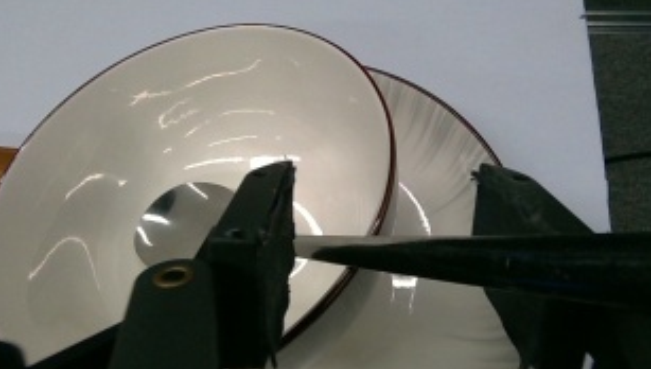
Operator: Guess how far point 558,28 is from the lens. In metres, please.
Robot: 0.230 metres
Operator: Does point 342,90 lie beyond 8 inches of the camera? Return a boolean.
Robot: false
